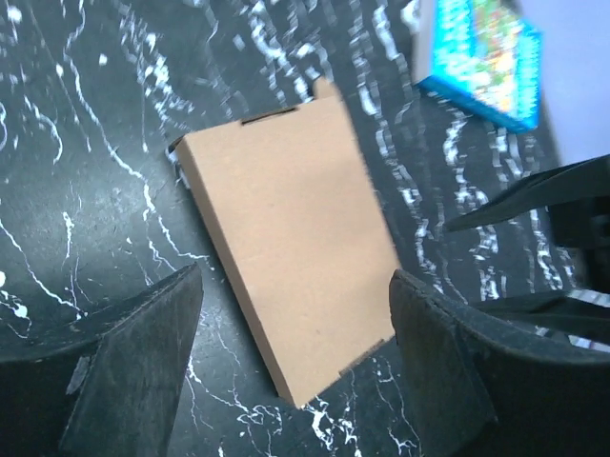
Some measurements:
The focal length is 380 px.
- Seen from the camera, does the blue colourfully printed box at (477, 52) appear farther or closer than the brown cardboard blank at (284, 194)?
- farther
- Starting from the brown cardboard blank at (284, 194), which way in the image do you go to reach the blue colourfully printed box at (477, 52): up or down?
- up
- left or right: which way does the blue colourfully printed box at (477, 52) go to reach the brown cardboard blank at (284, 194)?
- left
